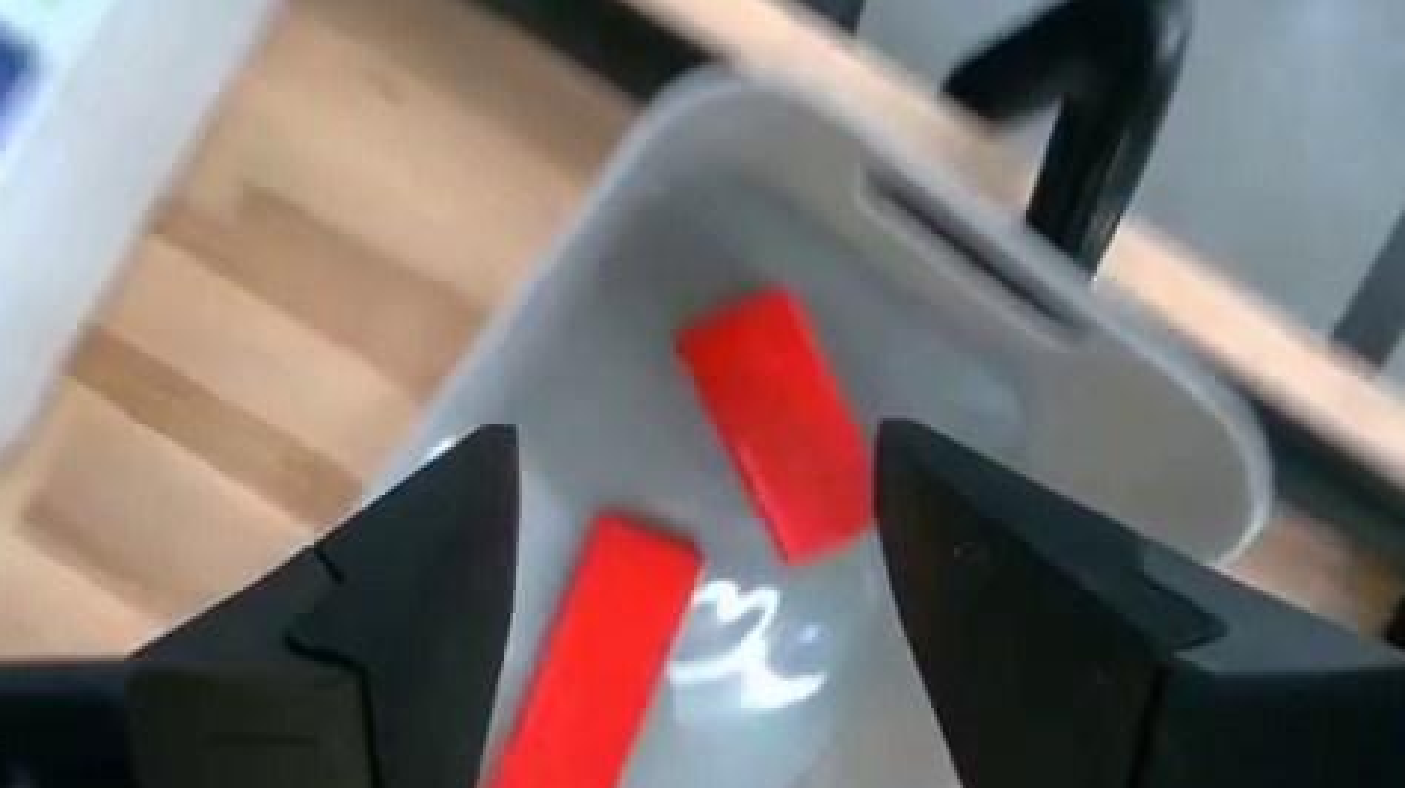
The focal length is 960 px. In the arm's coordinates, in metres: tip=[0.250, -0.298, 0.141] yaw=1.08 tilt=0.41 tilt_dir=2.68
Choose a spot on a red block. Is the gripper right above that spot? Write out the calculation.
Red block: at (635, 576)
Where the gripper would land: (665, 392)
Gap right in the picture ≈ -0.008 m
Gap up in the picture ≈ -0.045 m
Picture right, in the arm's axes = (cos(yaw), sin(yaw)) = (cos(1.08), sin(1.08)) = (0.471, 0.882)
Picture up, in the arm's axes = (-sin(yaw), cos(yaw)) = (-0.882, 0.471)
Move = gap right · picture right + gap up · picture up = -0.008 · (0.471, 0.882) + (-0.045) · (-0.882, 0.471) = (0.036, -0.028) m
Target = tip + move = (0.250, -0.298) + (0.036, -0.028) = (0.286, -0.326) m
Distance to move = √(0.036² + (-0.028)²) = 0.046 m
Lined up (within 0.02 m)? 0.046 ≥ 0.02, so no
